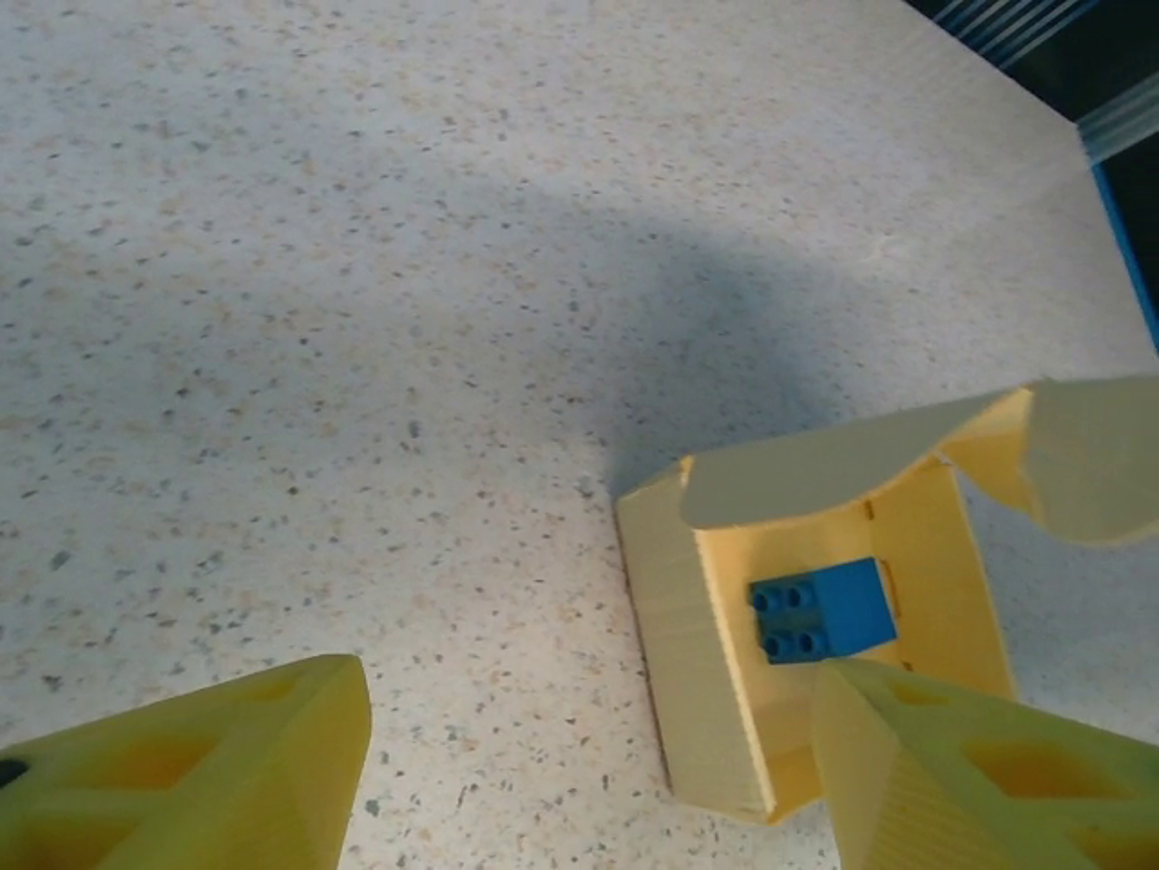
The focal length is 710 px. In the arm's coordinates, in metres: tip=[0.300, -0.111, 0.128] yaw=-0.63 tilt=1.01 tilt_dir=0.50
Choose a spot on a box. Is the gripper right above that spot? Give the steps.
Box: at (698, 635)
Where the gripper would land: (340, 707)
Offset right in the image ≈ 0.096 m
Offset up in the image ≈ 0.023 m
Image right, in the arm's axes = (cos(yaw), sin(yaw)) = (cos(-0.63), sin(-0.63)) = (0.808, -0.589)
Image up, in the arm's axes = (-sin(yaw), cos(yaw)) = (0.589, 0.808)
Move = offset right × image right + offset up × image up = 0.096 × (0.808, -0.589) + 0.023 × (0.589, 0.808) = (0.091, -0.038) m
New position = tip + move = (0.300, -0.111) + (0.091, -0.038) = (0.391, -0.149) m
Distance to move = √(0.091² + (-0.038)²) = 0.099 m
Lined up (within 0.02 m)? 0.099 ≥ 0.02, so no
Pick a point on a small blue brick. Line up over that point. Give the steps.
Small blue brick: at (824, 611)
Where the gripper would land: (340, 707)
Offset right in the image ≈ 0.153 m
Offset up in the image ≈ 0.034 m
Image right, in the arm's axes = (cos(yaw), sin(yaw)) = (cos(-0.63), sin(-0.63)) = (0.808, -0.589)
Image up, in the arm's axes = (-sin(yaw), cos(yaw)) = (0.589, 0.808)
Move = offset right × image right + offset up × image up = 0.153 × (0.808, -0.589) + 0.034 × (0.589, 0.808) = (0.144, -0.063) m
New position = tip + move = (0.300, -0.111) + (0.144, -0.063) = (0.444, -0.174) m
Distance to move = √(0.144² + (-0.063)²) = 0.157 m
Already lined up (within 0.02 m)? 0.157 ≥ 0.02, so no
